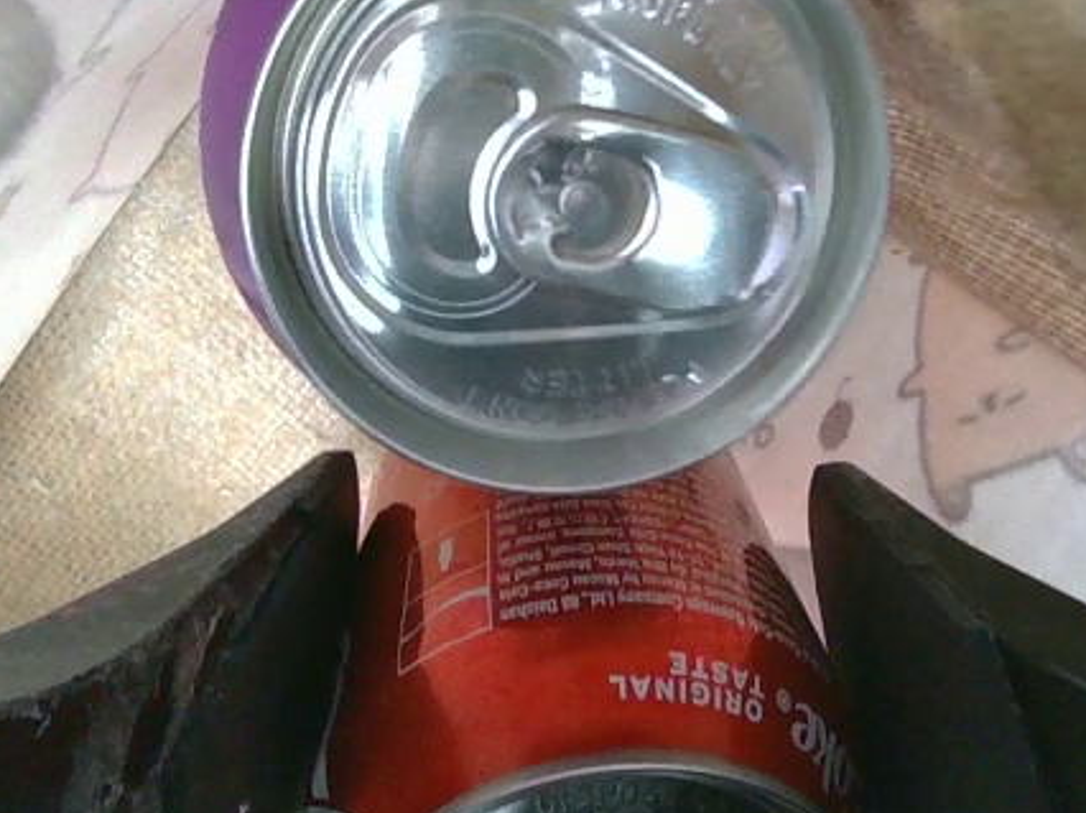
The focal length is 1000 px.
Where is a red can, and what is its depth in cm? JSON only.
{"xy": [585, 722], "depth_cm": 8.7}
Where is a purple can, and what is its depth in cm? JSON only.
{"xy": [546, 113], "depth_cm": 7.8}
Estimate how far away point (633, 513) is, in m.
0.10
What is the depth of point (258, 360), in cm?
18.9
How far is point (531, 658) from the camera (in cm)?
9.2
